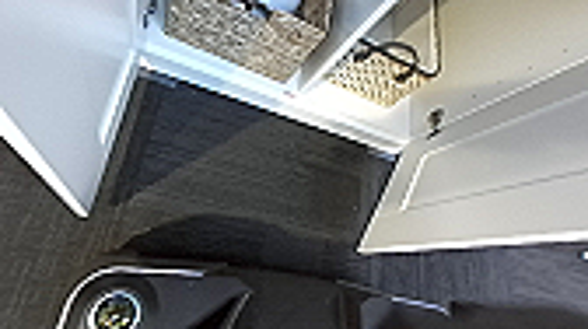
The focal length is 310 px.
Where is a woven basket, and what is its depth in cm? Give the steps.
Pixel: (267, 43)
Edges: (180, 40), (320, 40)
Apparent size = 320 − 180 = 140 px
True size ≈ 30.3 cm
Depth = focal length × true size / apparent size = 310 × 30.3 / 140 = 67.1 cm
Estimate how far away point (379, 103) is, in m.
0.93
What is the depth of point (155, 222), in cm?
65.4
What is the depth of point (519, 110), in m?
0.65
